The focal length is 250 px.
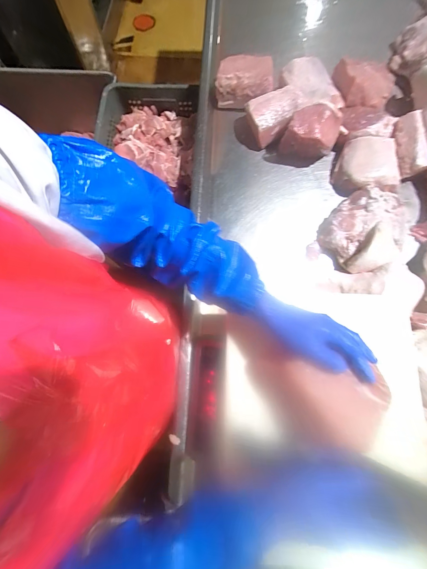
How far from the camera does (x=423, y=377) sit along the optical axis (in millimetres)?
451

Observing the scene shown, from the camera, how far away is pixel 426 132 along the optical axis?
556 millimetres

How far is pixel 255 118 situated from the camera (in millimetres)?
597

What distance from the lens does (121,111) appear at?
91.1 cm

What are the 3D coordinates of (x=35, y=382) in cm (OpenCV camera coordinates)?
(-11.5, 6.4, 15.9)

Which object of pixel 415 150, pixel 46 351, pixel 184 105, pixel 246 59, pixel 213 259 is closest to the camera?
pixel 46 351

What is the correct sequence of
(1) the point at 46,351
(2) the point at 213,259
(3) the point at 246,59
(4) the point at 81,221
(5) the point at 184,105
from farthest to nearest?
(5) the point at 184,105 → (3) the point at 246,59 → (2) the point at 213,259 → (4) the point at 81,221 → (1) the point at 46,351

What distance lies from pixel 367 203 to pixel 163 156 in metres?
0.582

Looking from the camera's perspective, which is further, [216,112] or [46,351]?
[216,112]

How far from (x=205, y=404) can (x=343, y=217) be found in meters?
0.497

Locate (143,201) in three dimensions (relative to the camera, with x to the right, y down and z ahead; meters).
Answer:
(-0.080, -0.095, 0.280)

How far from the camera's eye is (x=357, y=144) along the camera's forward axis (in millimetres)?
578

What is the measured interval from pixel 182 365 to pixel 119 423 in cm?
25.6

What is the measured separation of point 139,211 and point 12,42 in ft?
5.621

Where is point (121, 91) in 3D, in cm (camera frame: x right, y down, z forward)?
(-31.4, -65.7, 83.6)

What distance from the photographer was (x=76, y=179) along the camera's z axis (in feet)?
0.749

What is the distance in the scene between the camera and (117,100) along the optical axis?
87.0 centimetres

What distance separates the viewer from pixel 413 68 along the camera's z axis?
0.651 meters

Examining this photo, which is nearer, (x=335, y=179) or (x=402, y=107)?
(x=335, y=179)

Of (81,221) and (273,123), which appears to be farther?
(273,123)

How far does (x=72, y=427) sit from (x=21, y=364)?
0.222ft

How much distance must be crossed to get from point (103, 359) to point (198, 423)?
1.016 feet

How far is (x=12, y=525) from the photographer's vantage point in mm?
148
